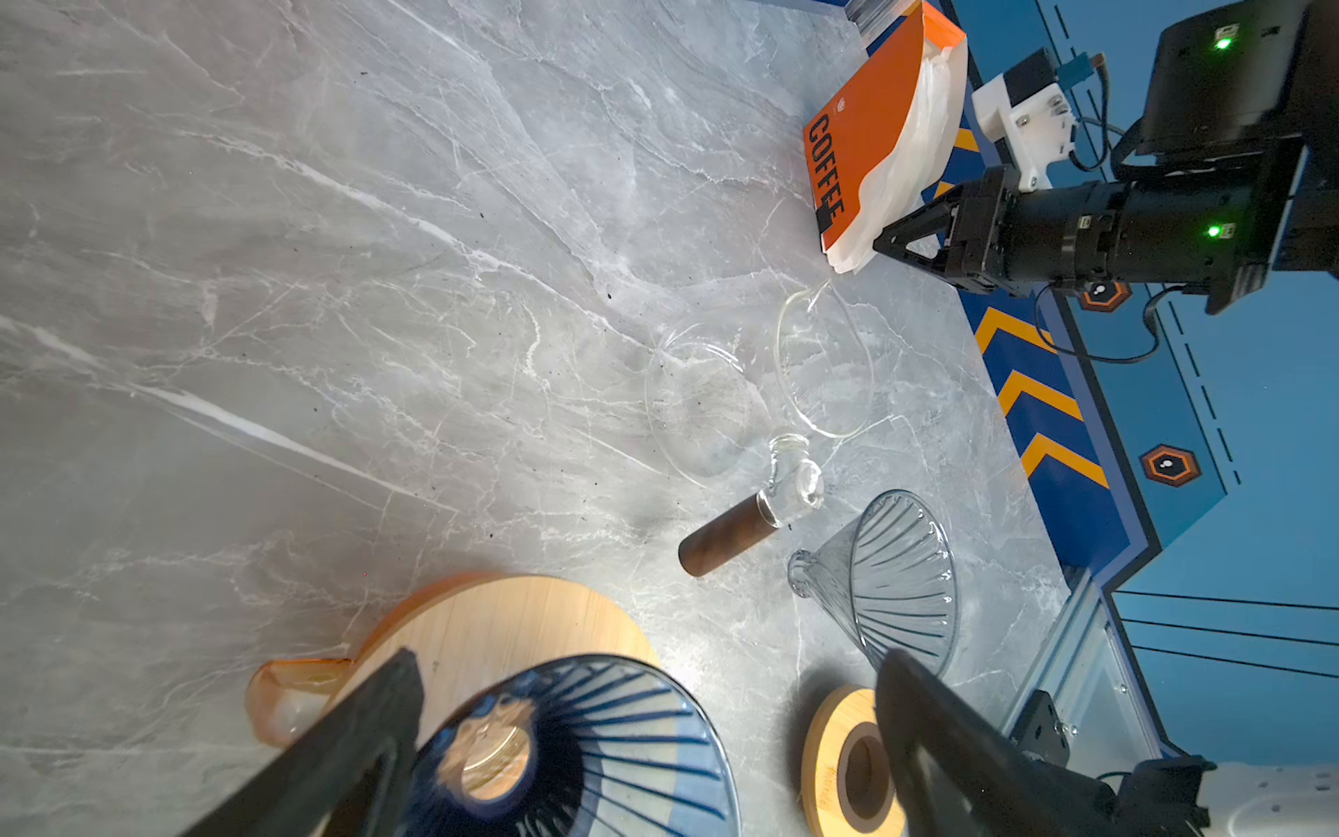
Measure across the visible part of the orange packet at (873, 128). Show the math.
Physical size ≈ 11.6 cm
Endpoints: (835, 95), (935, 182)
Size in the image = √((935 − 835)² + (182 − 95)²) = 133 px
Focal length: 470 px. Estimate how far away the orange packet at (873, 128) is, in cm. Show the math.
Distance from the camera = focal length × physical size ÷ size in the image = 470 × 11.6 ÷ 133 = 41.0 cm
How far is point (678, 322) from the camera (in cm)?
34.2
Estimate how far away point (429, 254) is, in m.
0.261
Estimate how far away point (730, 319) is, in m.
0.369
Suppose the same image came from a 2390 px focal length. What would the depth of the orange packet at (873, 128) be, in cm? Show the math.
Distance from the camera = focal length × physical size ÷ size in the image = 2390 × 11.6 ÷ 133 = 208.5 cm
